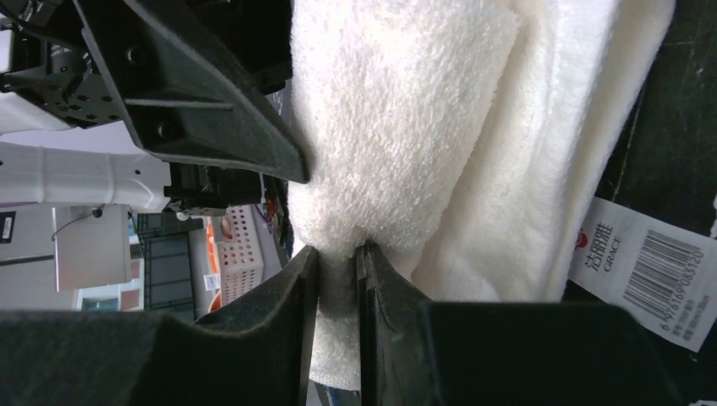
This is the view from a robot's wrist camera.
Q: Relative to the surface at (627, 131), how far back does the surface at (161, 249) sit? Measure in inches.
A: 100.4 inches.
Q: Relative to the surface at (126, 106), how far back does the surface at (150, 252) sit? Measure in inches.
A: 97.1 inches.
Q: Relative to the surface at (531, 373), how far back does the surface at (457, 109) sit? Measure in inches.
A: 3.1 inches.
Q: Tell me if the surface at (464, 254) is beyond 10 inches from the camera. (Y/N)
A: N.
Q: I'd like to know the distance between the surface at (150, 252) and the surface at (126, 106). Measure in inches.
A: 112.6 inches.
